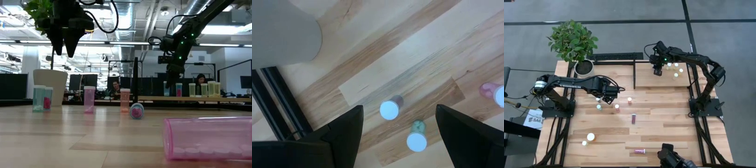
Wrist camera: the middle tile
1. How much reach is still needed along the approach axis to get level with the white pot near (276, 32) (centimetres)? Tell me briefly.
About 10.8 centimeters, forward only.
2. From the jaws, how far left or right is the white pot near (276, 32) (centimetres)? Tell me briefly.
Maybe 15.1 centimeters left.
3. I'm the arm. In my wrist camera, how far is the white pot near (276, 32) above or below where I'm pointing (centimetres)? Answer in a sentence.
It's 5.4 centimeters up.
